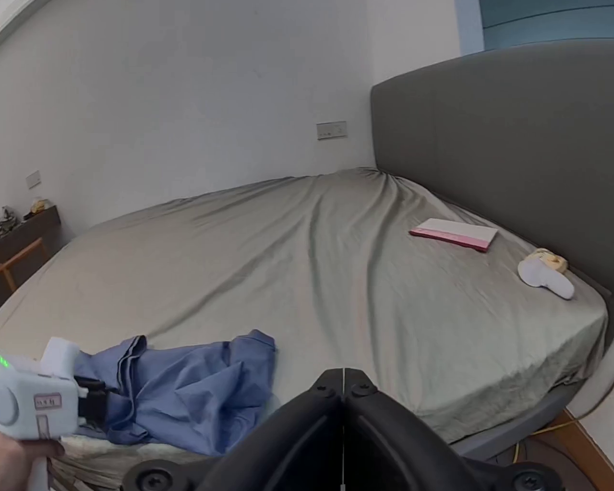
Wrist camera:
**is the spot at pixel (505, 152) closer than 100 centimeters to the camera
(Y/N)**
Y

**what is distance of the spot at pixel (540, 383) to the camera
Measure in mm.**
approximately 290 millimeters

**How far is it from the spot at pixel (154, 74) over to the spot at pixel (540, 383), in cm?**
approximately 201.9 centimeters

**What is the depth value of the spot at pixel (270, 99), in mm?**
approximately 1414 millimeters

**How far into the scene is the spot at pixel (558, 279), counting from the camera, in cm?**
approximately 36.0 centimeters

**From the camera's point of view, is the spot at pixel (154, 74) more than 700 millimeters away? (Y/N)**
Y

